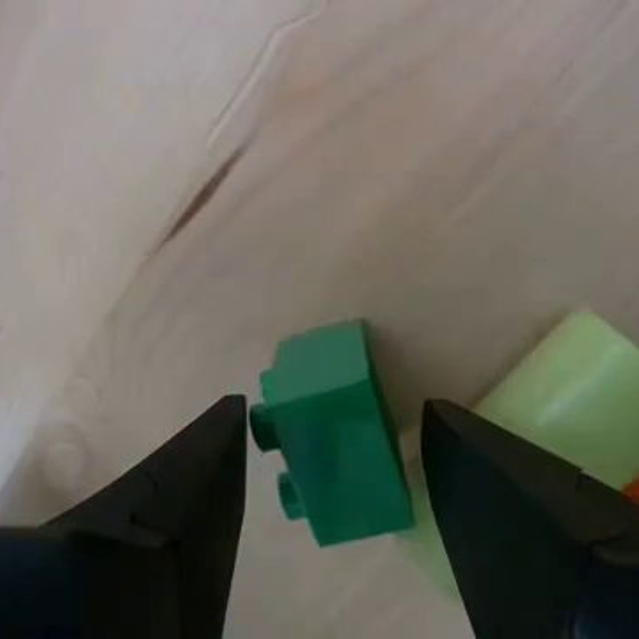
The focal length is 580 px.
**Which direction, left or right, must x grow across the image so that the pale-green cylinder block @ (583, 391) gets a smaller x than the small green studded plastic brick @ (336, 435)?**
left

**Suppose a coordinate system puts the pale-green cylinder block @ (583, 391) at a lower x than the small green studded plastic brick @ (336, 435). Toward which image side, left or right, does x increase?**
left

